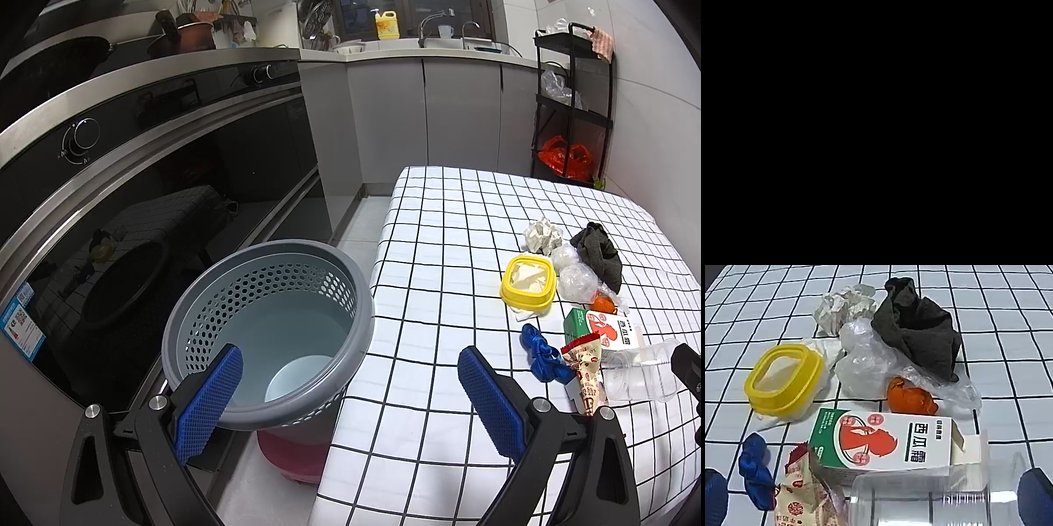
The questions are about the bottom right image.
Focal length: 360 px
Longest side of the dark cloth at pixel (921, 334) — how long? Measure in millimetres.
78 mm
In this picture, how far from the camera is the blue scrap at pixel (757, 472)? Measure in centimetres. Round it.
24 cm
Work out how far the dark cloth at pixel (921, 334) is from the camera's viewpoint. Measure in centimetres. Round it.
29 cm
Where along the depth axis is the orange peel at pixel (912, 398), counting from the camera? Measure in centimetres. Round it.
28 cm
